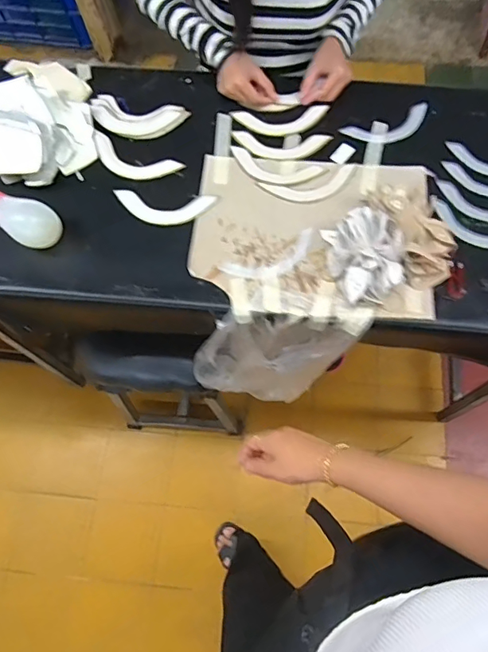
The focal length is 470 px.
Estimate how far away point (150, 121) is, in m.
0.85
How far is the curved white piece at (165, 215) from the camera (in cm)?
79.1
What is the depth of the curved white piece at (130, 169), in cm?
82.5
